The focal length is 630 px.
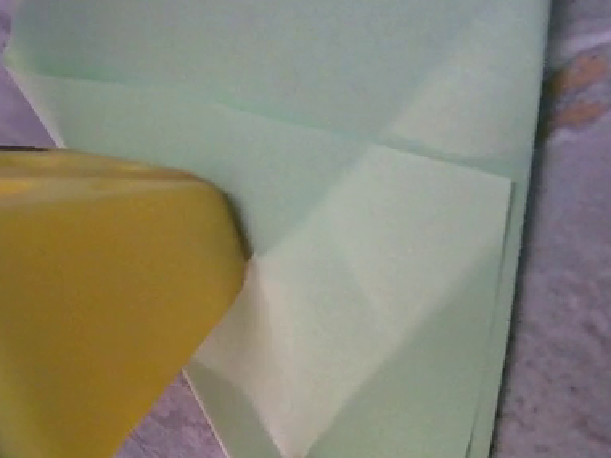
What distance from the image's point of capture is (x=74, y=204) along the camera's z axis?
65 mm

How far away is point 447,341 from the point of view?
67mm

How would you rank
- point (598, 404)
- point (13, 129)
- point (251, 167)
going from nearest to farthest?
point (598, 404) < point (251, 167) < point (13, 129)

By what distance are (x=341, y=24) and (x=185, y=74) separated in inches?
1.05

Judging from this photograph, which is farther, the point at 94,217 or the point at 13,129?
the point at 13,129

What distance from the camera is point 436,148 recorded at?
0.204 feet

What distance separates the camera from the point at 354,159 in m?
0.069

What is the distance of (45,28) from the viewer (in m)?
0.105

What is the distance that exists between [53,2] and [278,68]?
0.051 m

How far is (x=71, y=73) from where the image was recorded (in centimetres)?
10.3

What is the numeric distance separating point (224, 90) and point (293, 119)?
12mm

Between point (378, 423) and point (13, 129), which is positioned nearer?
point (378, 423)

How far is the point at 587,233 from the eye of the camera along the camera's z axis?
56mm

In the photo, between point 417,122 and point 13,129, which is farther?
point 13,129

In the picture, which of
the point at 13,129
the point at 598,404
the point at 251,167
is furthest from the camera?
the point at 13,129

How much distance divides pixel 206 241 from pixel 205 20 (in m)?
0.028

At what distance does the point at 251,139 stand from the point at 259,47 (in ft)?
0.036

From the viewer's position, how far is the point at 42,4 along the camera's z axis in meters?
0.104

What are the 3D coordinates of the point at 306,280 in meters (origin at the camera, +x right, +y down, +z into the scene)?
(0.000, 0.007, 0.079)

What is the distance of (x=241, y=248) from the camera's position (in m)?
0.084

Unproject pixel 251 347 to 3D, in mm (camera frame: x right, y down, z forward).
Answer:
(-8, 17, 91)

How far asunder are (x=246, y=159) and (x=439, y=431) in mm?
40

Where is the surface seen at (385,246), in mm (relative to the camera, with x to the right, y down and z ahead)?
(9, 2, 69)
